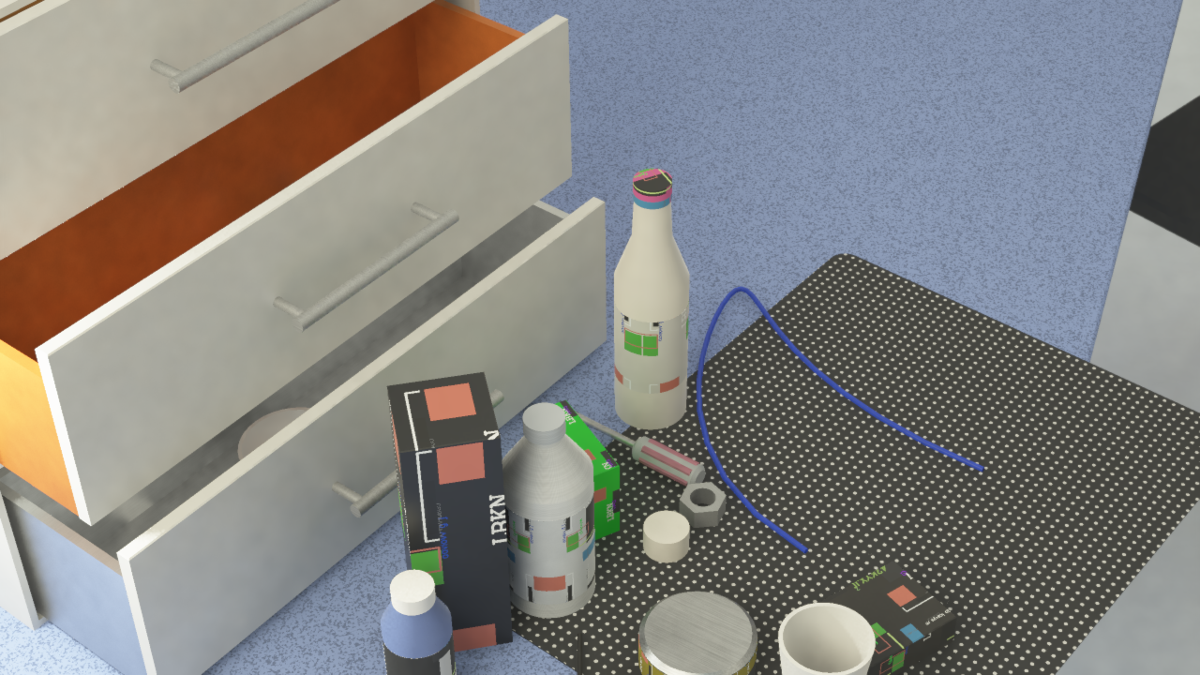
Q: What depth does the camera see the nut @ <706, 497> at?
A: ~1.50 meters
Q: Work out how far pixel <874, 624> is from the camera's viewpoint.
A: ~1.37 meters
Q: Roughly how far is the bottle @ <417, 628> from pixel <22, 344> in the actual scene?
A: ~0.36 meters
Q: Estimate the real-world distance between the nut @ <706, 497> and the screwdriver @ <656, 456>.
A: ~0.05 meters
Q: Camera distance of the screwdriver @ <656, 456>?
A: ~1.52 meters
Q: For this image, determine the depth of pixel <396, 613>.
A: ~1.29 meters
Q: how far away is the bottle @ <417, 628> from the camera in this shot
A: ~1.29 meters
